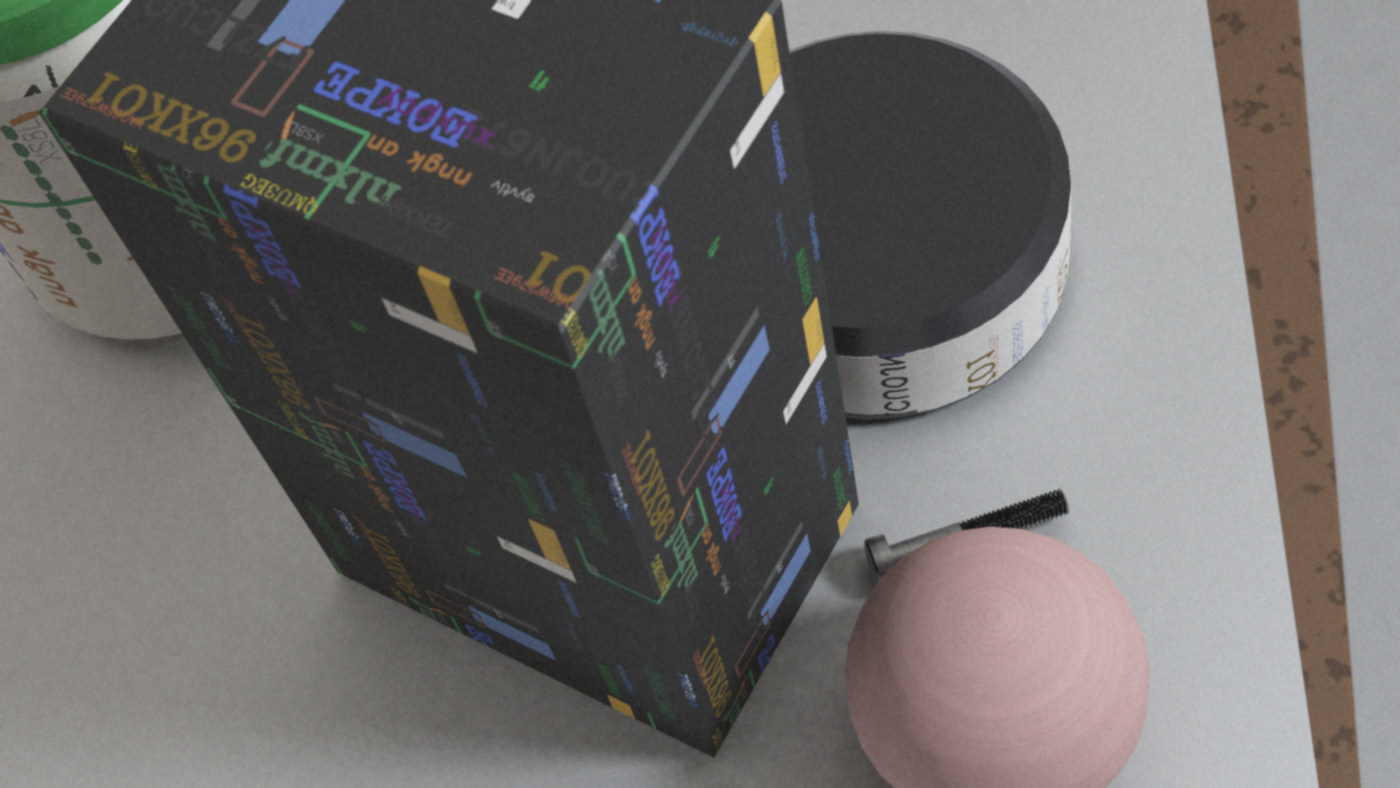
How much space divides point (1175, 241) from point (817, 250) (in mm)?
138

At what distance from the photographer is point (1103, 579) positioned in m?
0.393

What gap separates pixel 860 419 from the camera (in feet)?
1.532

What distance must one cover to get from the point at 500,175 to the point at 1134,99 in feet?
0.777

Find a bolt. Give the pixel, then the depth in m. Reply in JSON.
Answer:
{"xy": [1000, 518], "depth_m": 0.442}

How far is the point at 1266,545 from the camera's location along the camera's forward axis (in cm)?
43.9

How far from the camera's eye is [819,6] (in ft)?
1.729

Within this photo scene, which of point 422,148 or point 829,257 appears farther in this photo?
point 829,257

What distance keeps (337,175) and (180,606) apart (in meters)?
0.185

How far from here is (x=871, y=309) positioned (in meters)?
0.439

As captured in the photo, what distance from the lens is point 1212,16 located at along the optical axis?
77.4cm

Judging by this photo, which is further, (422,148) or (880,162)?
(880,162)

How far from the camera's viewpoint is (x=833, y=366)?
0.404 m

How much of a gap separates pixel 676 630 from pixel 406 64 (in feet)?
0.385

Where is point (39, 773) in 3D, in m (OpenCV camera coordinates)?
(-0.139, 0.080, 0.451)

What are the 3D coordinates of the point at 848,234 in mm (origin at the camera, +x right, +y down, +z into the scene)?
(31, -34, 449)

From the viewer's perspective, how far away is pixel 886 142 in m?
0.460

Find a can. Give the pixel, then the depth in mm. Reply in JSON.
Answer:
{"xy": [930, 215], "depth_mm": 449}

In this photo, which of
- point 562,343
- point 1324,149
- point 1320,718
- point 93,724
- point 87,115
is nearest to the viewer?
point 562,343
